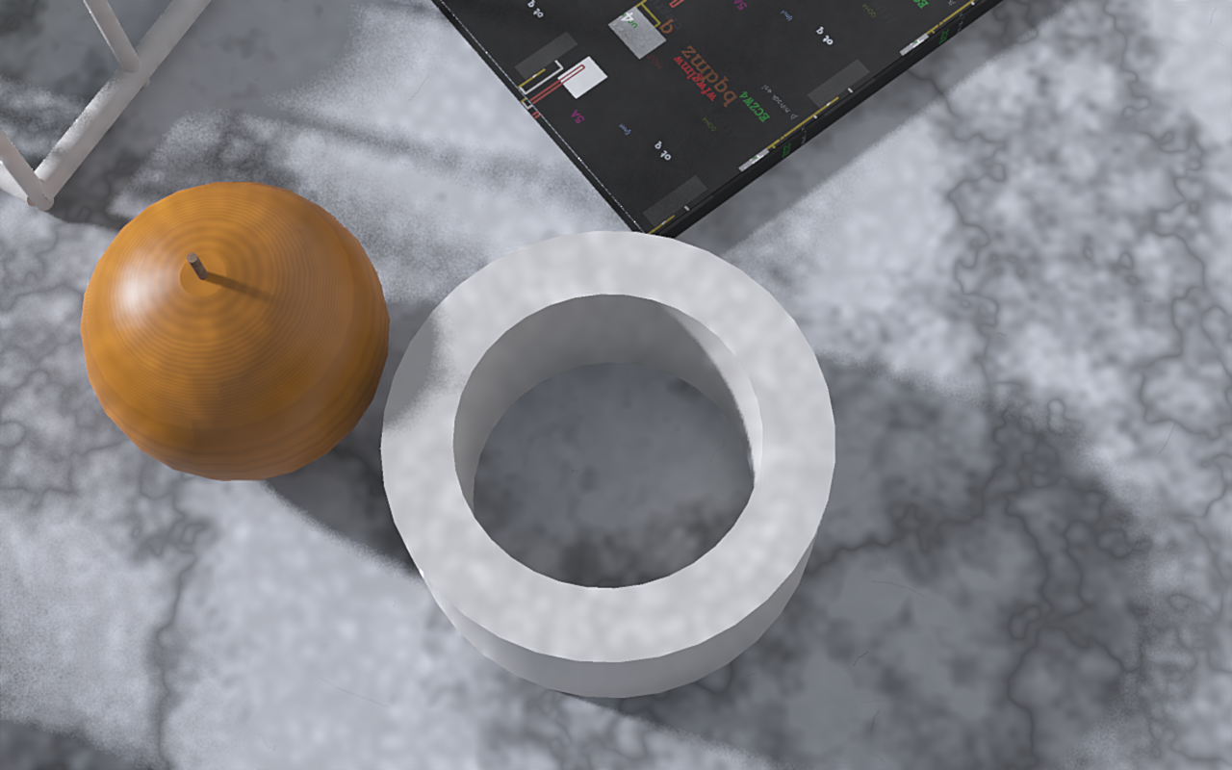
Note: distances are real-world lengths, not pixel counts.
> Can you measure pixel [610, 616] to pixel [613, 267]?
Approx. 9.0 centimeters.
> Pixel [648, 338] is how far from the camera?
Approx. 45.3 centimeters.
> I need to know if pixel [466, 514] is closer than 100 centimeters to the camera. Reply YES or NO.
YES.
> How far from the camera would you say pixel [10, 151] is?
Approx. 46.3 centimeters.
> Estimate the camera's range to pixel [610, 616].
Approx. 39.9 centimeters.
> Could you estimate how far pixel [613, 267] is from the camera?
Approx. 43.1 centimeters.
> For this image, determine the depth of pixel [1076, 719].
Approx. 43.6 centimeters.
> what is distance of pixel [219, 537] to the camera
Approx. 45.8 centimeters.
